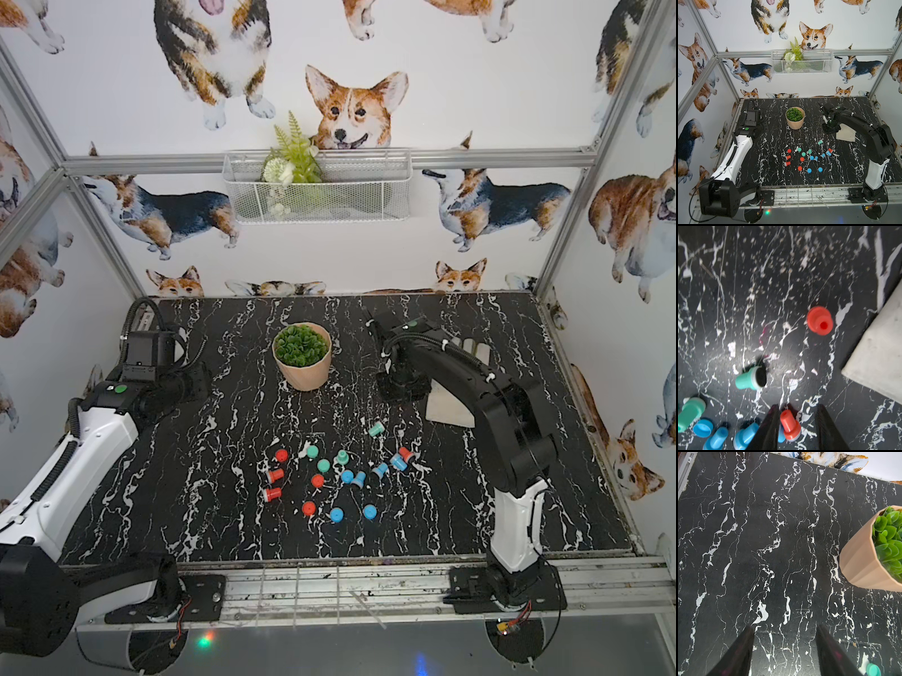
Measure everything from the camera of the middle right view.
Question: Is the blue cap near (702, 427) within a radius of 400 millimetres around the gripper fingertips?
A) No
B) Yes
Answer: B

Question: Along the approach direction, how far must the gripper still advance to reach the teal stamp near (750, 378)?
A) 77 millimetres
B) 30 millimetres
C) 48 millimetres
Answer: C

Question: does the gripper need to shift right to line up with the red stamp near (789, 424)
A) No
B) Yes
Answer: A

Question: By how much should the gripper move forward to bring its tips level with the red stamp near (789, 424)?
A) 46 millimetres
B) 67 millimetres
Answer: A

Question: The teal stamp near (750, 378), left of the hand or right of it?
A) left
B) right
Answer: A

